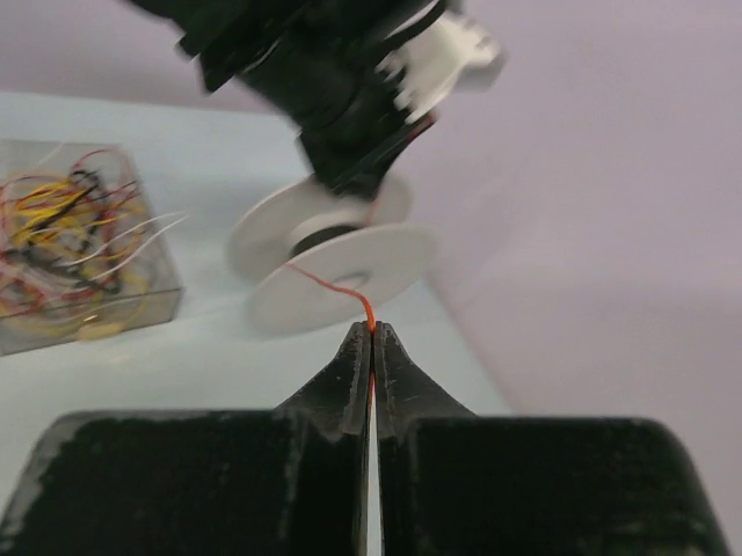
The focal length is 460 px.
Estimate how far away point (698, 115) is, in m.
0.491
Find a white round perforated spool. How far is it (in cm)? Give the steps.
Position in the image: (297, 211)
Opposite edges: (226, 253), (401, 179)
Size in pixels = √((401 - 226)² + (253 - 179)²) = 190 px
Actual size ≈ 17.5 cm
Distance from the camera = focal length × actual size / size in pixels = 460 × 17.5 / 190 = 42.4 cm
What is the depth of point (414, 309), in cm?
73.2
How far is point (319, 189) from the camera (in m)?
0.375
